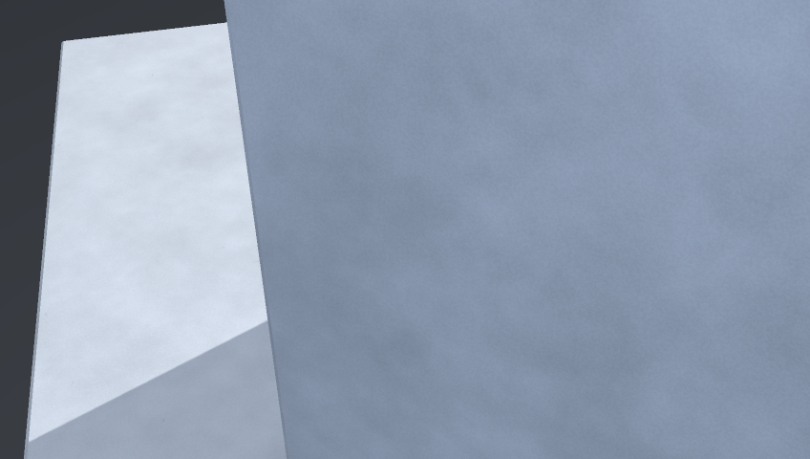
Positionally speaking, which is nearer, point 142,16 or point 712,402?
point 712,402

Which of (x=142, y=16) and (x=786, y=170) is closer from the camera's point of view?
(x=786, y=170)

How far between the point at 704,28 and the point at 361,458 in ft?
0.78

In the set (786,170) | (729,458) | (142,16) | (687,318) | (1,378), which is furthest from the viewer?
(142,16)

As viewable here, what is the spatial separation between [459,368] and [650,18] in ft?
0.50

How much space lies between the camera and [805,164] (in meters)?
0.29

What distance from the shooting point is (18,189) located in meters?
2.15

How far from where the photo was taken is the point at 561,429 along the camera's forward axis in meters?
0.39

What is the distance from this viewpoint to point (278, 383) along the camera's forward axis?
46.7 centimetres

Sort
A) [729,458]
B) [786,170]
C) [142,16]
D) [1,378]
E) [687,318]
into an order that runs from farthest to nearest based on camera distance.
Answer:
[142,16]
[1,378]
[729,458]
[687,318]
[786,170]

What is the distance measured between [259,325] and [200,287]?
4.6 centimetres

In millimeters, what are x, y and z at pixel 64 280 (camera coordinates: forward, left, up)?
(645, 183, -27)

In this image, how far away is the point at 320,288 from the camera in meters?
0.42

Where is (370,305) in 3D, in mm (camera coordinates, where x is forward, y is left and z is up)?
(408, 12, -26)

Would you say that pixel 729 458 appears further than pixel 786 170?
Yes

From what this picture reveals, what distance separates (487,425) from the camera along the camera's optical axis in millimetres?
412

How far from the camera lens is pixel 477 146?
0.34m

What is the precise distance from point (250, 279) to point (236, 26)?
0.951 feet

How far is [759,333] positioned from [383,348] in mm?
136

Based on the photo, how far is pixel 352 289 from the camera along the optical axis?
0.41 metres

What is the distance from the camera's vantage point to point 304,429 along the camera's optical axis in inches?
18.50

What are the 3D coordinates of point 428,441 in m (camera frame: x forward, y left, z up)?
(0.434, -0.008, -0.076)

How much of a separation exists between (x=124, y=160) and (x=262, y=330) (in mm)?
185
